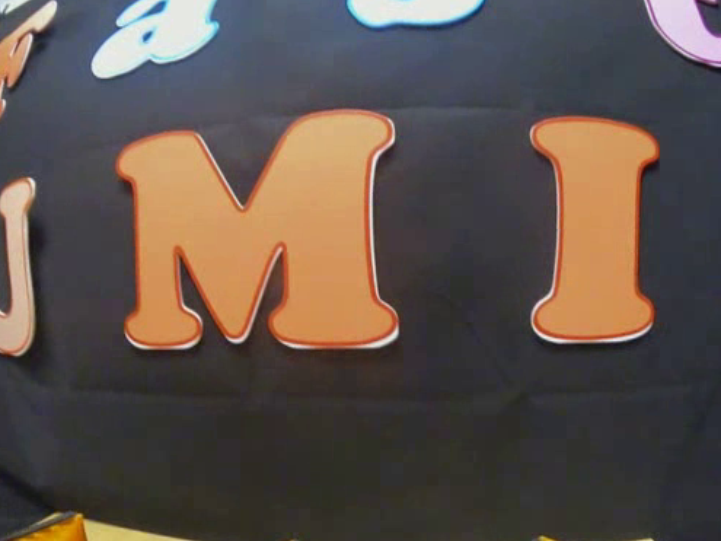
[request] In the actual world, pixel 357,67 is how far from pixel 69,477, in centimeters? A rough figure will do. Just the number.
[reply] 82
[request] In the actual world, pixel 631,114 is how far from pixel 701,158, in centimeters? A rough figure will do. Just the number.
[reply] 11
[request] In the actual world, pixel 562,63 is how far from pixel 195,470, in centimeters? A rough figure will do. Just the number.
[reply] 78
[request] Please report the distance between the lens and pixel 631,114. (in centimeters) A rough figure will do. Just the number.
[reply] 49
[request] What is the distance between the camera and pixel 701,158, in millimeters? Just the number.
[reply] 473
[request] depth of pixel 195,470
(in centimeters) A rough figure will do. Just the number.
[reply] 57
